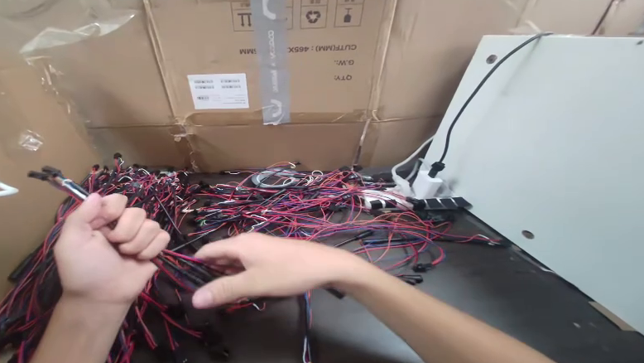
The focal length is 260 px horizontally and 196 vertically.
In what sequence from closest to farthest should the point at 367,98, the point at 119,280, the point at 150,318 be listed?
1. the point at 119,280
2. the point at 150,318
3. the point at 367,98

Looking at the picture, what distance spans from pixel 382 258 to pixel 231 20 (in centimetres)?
50.8

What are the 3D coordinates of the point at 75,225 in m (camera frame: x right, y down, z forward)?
(-0.193, 0.049, 0.179)

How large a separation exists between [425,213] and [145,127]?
1.858ft

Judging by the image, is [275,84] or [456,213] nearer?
[275,84]

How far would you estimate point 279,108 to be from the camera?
17.58 inches

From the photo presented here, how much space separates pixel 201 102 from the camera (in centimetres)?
40.8

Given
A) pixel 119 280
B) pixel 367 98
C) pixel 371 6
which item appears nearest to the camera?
pixel 119 280

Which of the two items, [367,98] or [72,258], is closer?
[72,258]

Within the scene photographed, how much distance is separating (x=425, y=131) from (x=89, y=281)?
58.8 centimetres

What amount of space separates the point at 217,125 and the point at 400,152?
1.277 ft

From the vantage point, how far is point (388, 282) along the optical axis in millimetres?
234

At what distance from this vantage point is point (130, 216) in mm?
206

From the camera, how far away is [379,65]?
41.8 centimetres

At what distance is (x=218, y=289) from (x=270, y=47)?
1.363ft

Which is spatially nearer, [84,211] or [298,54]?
[84,211]

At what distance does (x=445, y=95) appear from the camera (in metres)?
0.511

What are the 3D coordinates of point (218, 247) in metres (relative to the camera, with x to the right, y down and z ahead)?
(-0.095, 0.080, 0.239)

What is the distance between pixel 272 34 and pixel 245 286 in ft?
1.384

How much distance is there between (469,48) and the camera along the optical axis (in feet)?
1.497

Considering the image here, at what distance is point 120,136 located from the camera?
0.463m

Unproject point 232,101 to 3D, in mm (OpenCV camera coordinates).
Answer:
(-153, -187, 414)

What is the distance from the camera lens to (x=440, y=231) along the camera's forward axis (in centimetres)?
49.2
